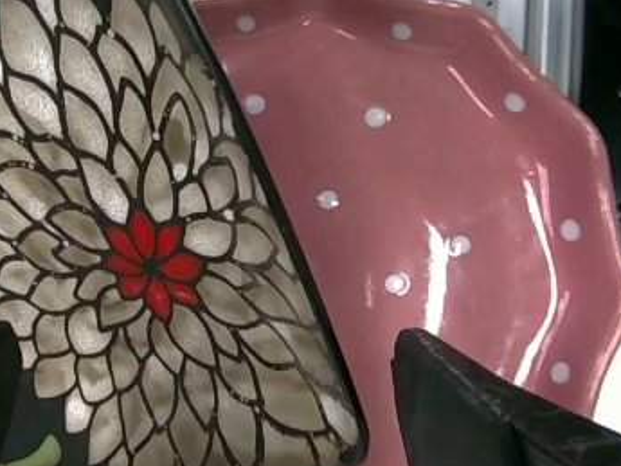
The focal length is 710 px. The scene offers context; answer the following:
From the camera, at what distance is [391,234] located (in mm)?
239

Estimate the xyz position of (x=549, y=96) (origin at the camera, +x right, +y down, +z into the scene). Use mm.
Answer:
(74, -42, 231)

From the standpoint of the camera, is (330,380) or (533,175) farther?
(533,175)

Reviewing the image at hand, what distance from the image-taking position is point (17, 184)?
0.178 meters

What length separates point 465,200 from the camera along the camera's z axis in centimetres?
24.0

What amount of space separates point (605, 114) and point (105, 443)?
19.1cm

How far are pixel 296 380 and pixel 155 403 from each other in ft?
0.164

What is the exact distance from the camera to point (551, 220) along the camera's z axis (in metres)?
0.236

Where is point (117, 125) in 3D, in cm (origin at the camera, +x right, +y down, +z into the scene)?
(-4.3, -2.4, 15.7)

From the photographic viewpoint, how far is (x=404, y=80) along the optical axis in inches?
9.59

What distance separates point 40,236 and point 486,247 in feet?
0.460

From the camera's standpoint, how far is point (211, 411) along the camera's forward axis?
0.175m

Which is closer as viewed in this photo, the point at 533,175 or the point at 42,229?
the point at 42,229

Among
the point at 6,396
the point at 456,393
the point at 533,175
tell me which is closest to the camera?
the point at 456,393

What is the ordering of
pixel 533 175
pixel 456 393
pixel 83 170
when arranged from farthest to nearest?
pixel 533 175, pixel 83 170, pixel 456 393

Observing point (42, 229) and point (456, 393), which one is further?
point (42, 229)

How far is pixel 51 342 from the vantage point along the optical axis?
0.198m

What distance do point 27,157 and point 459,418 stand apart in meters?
0.123

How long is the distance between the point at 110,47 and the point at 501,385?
0.101m

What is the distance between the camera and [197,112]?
140mm

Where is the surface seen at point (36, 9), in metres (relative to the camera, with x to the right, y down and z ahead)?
(-0.060, -0.049, 0.151)

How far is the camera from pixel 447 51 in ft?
0.788

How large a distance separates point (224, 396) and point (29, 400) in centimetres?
7.5
